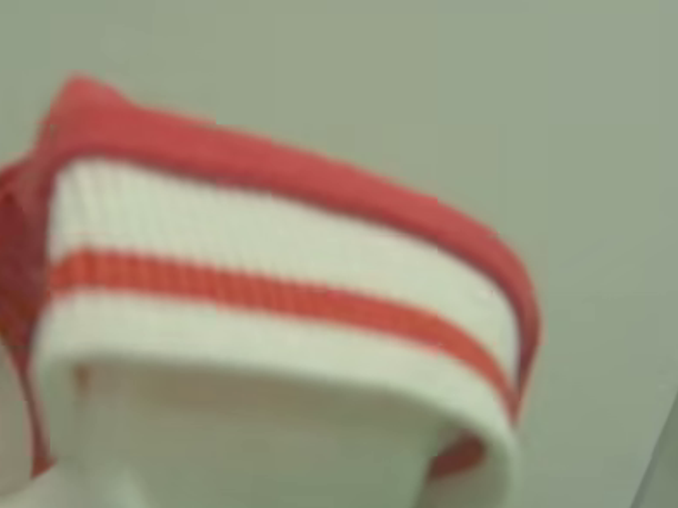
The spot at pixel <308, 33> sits 63.1 cm from the camera.
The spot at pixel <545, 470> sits 90.4 cm from the camera.
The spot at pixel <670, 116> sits 86.1 cm from the camera.
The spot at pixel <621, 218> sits 86.8 cm from the camera.
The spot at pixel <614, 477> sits 97.9 cm from the camera.
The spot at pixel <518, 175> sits 77.9 cm from the camera.
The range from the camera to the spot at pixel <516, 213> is 78.9 cm.
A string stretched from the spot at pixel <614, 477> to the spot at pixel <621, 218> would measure 30.5 cm.
